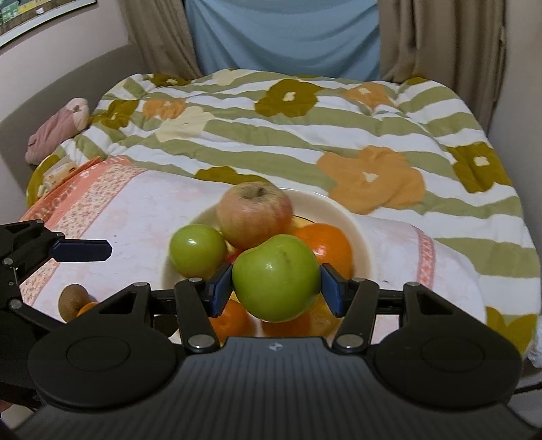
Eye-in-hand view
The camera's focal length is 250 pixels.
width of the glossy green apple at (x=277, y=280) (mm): 45
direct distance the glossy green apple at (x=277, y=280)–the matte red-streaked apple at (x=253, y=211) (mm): 107
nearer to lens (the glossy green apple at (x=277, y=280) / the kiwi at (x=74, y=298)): glossy green apple
